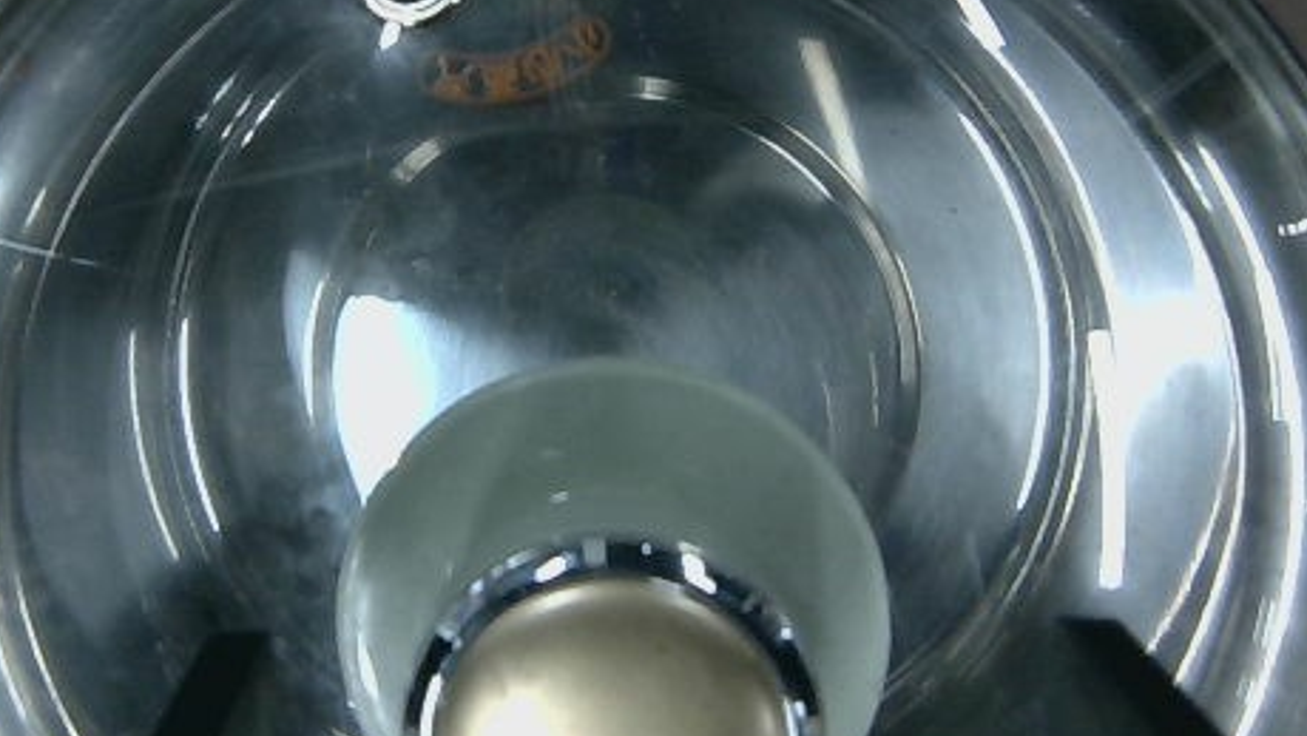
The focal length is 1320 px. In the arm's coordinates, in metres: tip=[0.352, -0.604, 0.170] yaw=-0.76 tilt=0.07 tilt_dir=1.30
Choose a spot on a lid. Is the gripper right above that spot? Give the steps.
Lid: at (728, 52)
Where the gripper would land: (651, 657)
Gap right in the picture ≈ 0.021 m
Gap up in the picture ≈ 0.078 m
Picture right, in the arm's axes = (cos(yaw), sin(yaw)) = (cos(-0.76), sin(-0.76)) = (0.725, -0.689)
Picture up, in the arm's axes = (-sin(yaw), cos(yaw)) = (0.689, 0.725)
Move = gap right × picture right + gap up × picture up = 0.021 × (0.725, -0.689) + 0.078 × (0.689, 0.725) = (0.069, 0.042) m
New position = tip + move = (0.352, -0.604) + (0.069, 0.042) = (0.421, -0.562) m
Distance to move = √(0.069² + 0.042²) = 0.081 m
Lined up (within 0.02 m)? 0.081 ≥ 0.02, so no
